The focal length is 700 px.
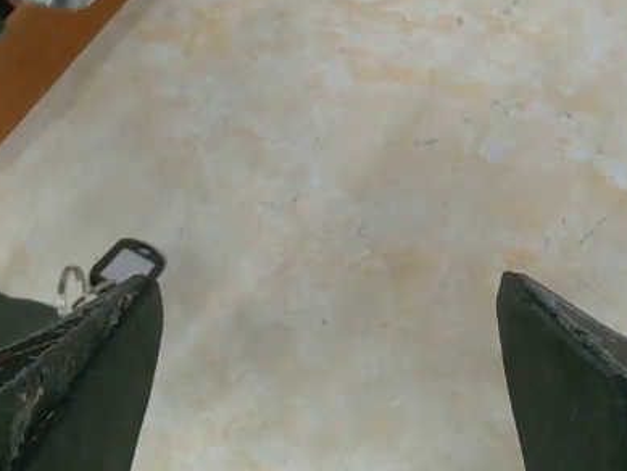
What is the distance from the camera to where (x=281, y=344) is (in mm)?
325

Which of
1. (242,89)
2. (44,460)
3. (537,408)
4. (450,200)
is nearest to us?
(44,460)

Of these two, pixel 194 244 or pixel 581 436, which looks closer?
pixel 581 436

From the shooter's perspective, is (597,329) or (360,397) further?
(360,397)

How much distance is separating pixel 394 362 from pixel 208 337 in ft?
0.301

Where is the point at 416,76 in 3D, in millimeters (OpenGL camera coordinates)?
(52, 80, -345)

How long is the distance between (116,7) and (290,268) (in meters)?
0.216

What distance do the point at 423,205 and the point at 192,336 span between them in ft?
0.417

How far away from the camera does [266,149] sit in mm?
362

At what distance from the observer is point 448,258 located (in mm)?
309

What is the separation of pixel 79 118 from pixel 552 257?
0.919 feet

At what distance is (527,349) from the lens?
0.414 ft

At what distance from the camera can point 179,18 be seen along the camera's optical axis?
0.414 m

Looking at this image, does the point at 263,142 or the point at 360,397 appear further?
the point at 263,142

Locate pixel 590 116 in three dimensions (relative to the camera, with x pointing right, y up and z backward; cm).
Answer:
(12.6, 5.4, -30.7)

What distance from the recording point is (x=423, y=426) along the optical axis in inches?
11.44

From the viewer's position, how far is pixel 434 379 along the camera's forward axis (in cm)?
29.5

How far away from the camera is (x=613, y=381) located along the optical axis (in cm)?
8.8

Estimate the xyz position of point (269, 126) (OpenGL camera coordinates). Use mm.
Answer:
(-22, 58, -366)

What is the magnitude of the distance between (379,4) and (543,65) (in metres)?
0.097

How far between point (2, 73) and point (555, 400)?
15.04 inches

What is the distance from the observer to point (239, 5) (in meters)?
0.402

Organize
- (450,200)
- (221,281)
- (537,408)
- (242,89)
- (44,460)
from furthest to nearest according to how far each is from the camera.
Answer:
(242,89), (221,281), (450,200), (537,408), (44,460)
